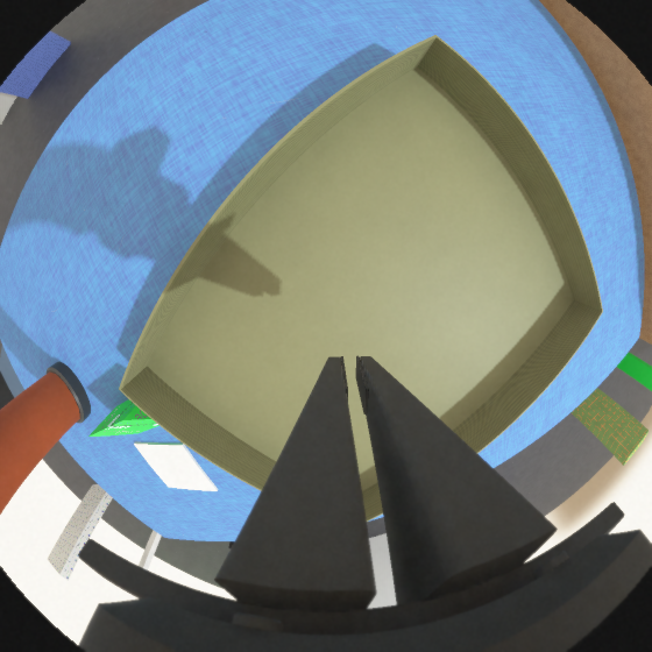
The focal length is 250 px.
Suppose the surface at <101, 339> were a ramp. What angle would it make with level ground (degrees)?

0 deg.

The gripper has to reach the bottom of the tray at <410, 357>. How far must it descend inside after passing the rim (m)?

0.044 metres.

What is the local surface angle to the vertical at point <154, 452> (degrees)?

90 deg.

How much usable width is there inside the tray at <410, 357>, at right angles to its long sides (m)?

0.277 metres.

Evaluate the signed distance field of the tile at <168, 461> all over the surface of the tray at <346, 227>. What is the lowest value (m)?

0.065 metres.

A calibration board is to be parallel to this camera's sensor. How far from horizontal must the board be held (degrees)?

20 deg.

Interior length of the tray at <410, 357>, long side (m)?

0.356 metres.

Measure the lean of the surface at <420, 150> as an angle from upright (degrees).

90 deg.

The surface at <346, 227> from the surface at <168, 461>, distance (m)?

0.330 metres.

